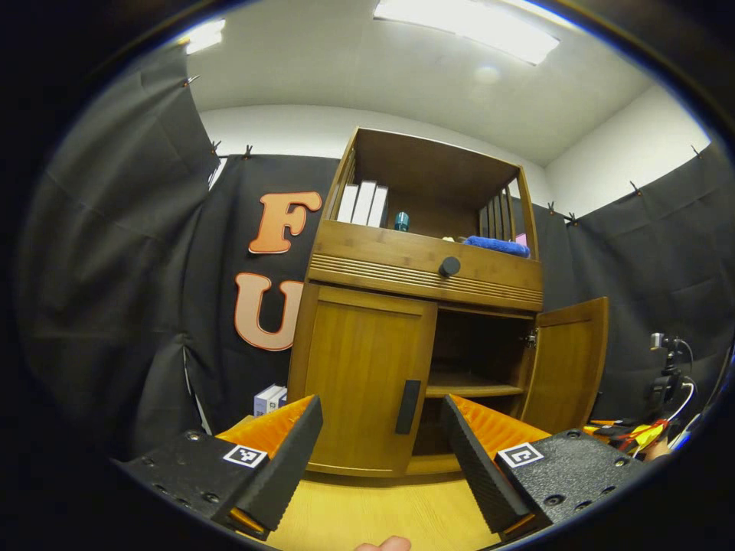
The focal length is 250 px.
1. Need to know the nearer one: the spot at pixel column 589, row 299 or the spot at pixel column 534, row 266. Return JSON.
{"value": "spot at pixel column 534, row 266"}
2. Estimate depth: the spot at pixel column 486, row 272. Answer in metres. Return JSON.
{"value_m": 0.501}
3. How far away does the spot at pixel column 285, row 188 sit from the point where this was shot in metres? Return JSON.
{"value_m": 0.971}
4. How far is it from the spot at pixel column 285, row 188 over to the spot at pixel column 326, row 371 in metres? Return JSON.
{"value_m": 0.877}
